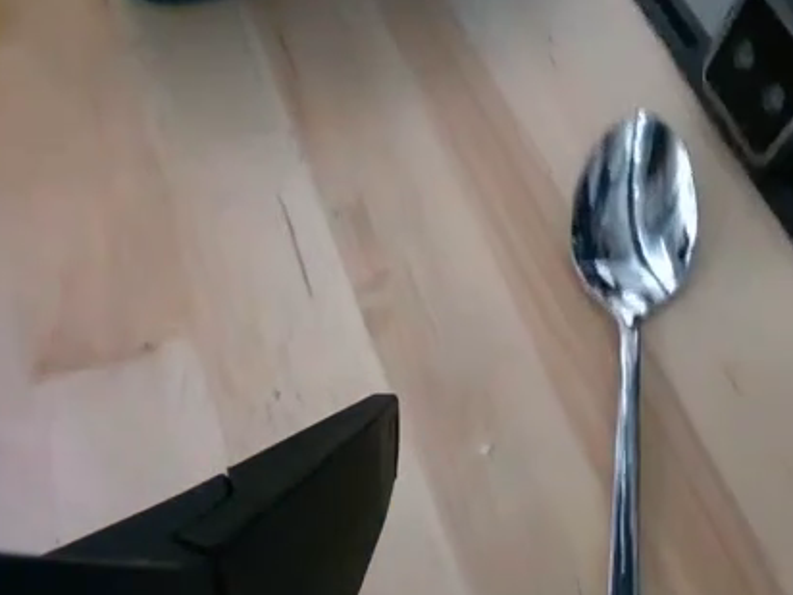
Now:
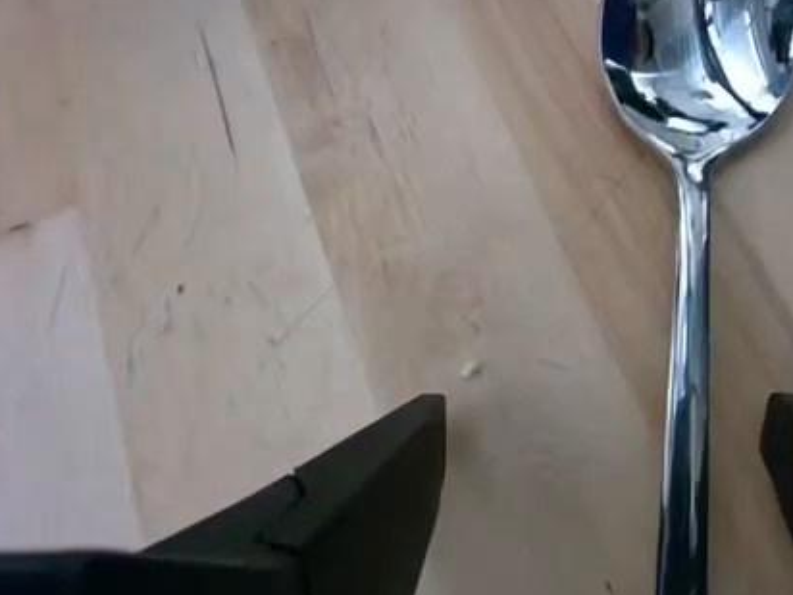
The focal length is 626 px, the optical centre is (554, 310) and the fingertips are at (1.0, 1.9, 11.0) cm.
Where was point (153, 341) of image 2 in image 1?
[259, 433]
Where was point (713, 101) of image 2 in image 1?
[642, 278]
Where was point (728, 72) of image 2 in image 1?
[650, 263]
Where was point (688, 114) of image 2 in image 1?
[626, 285]
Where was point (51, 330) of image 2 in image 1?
[178, 424]
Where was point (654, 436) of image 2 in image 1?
[605, 493]
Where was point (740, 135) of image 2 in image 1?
[657, 299]
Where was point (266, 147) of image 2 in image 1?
[334, 290]
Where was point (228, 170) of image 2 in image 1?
[307, 307]
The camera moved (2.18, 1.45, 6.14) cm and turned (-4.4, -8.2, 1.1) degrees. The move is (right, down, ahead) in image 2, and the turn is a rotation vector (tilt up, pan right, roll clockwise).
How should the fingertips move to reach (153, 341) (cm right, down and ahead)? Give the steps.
In image 1: (259, 433)
Lens distortion: small
With the camera's turn undone = (259, 433) rotated by (4.4, 8.2, -1.1) degrees = (367, 383)
Disparity in x = 367 - 153 = 214 px
Pixels from centre = 367 - 554 = -187 px
Depth = (focal length * move right - pixels from centre * move ahead) / disparity = (626 * 2.18 - (-187) * 6.14) / 214 = (1364.68 - (-1148.18)) / 214 = 2512.86 / 214 = 11.7 cm
Right of the camera = (x - centre x) * depth / focal length = (153 - 554) * 11.7 / 626 = -7.5 cm
Down from the camera = (y - centre y) * depth / focal length = (341 - 310) * 11.7 / 626 = 0.6 cm
From the fingertips = (right, down, depth) - fingertips = (-7.5, 0.6, 11.7) - (1.0, 1.9, 11.0) = (-8.5, -1.3, 0.7) cm
Between the fingers? no
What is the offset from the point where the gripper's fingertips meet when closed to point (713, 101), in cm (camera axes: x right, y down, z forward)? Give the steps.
In image 1: (642, 278)
Lens distortion: small
With the camera's turn undone = (642, 278) rotated by (4.4, 8.2, -1.1) degrees = (736, 225)
Disparity in y = 225 - 101 = 124 px
Pixels from centre = 225 - 310 = -85 px
Depth = (focal length * move down - pixels from centre * move ahead) / disparity = (626 * 1.45 - (-85) * 6.14) / 124 = (907.7 - (-521.9)) / 124 = 1429.6 / 124 = 11.5 cm
Right of the camera = (x - centre x) * depth / focal length = (713 - 554) * 11.5 / 626 = 2.9 cm
Down from the camera = (y - centre y) * depth / focal length = (101 - 310) * 11.5 / 626 = -3.8 cm
From the fingertips = (right, down, depth) - fingertips = (2.9, -3.8, 11.5) - (1.0, 1.9, 11.0) = (1.9, -5.7, 0.5) cm
Between the fingers? no
